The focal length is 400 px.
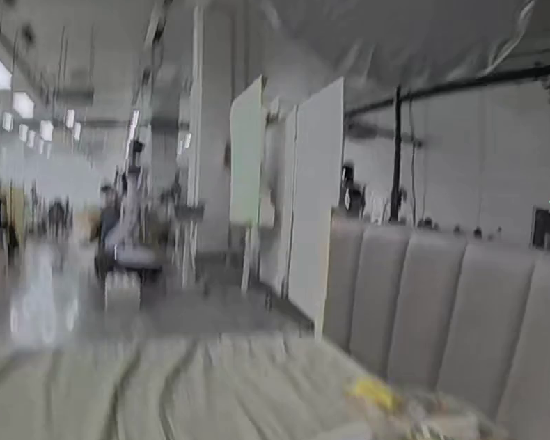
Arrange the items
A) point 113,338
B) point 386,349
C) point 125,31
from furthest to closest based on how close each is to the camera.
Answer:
point 125,31
point 113,338
point 386,349

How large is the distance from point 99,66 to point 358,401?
7804mm

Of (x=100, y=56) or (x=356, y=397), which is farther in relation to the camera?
(x=100, y=56)

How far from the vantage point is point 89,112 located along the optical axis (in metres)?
6.843

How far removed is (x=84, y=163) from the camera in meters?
6.762

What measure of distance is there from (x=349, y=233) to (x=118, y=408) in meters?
0.725

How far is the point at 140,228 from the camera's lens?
4.285 metres

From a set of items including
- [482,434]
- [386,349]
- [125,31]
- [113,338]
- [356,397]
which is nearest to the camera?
[482,434]

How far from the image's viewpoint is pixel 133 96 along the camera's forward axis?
710.8 cm

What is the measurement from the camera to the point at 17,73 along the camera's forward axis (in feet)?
20.600

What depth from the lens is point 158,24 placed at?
655.4 centimetres

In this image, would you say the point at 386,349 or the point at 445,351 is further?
the point at 386,349

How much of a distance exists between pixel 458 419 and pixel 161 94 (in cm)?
749.6

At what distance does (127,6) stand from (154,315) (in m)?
5.869

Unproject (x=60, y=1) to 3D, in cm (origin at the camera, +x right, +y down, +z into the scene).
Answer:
(-331.6, -421.9, 588.2)

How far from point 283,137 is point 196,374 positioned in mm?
3395

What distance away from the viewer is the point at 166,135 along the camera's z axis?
7220 millimetres

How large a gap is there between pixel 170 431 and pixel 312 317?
2521mm

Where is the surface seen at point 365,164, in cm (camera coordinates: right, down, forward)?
(211.8, -131.8, 923.1)

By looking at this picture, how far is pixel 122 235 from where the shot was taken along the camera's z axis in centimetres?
393.7

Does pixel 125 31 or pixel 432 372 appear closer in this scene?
pixel 432 372

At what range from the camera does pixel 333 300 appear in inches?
43.51

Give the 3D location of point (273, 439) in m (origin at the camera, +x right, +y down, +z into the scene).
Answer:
(0.014, 0.348, 0.578)
